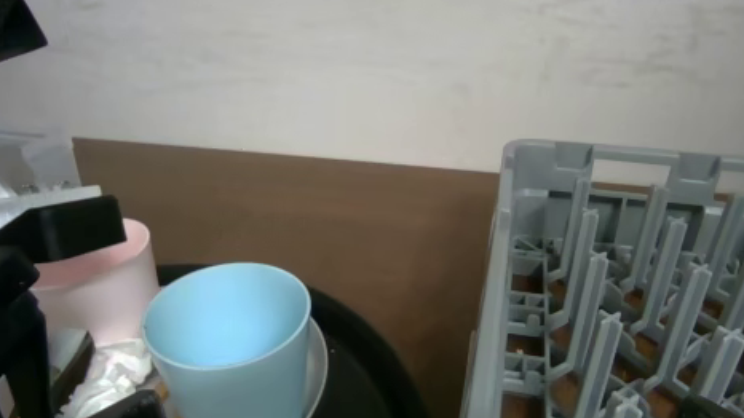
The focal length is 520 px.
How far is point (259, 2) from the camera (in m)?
0.58
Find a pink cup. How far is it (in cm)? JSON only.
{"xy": [94, 287], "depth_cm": 26.5}
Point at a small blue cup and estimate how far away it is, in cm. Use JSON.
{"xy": [227, 319], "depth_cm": 27.8}
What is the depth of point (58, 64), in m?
0.66
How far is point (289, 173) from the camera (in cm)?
61.8
